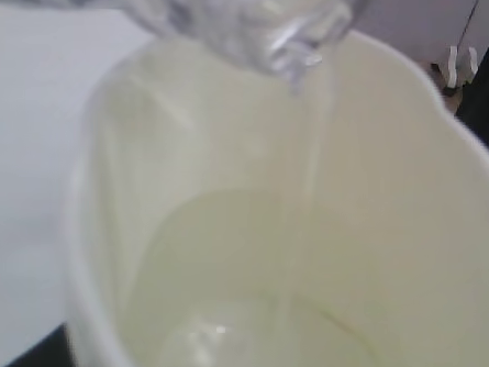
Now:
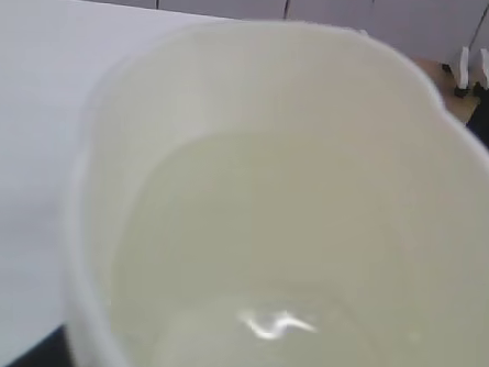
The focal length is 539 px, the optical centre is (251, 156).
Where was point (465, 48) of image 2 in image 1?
[453, 48]
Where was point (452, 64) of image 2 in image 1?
[440, 63]
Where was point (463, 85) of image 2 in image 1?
[451, 84]
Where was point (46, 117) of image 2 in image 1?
[29, 122]
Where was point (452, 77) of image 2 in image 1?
[441, 76]
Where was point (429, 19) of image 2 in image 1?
[417, 18]
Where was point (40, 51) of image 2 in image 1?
[22, 56]
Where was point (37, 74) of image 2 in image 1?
[20, 79]
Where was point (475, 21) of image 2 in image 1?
[463, 20]
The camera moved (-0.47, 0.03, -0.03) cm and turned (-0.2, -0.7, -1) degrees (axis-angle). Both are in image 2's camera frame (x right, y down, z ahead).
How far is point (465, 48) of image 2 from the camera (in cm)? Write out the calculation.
Match in image 1: (453, 48)
Lens distortion: small
With the camera's turn undone = (453, 48) rotated by (0.2, 0.7, 1) degrees = (463, 49)
Parallax in x = 463 − 465 = -2 px, too small to triangulate
Estimated depth ≈ 207.3 cm
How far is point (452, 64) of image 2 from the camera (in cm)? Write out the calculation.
Match in image 1: (440, 63)
Lens distortion: small
With the camera's turn undone = (440, 63) rotated by (0.2, 0.7, 1) degrees = (449, 64)
Parallax in x = 449 − 452 = -3 px, too small to triangulate
Estimated depth ≈ 211.5 cm
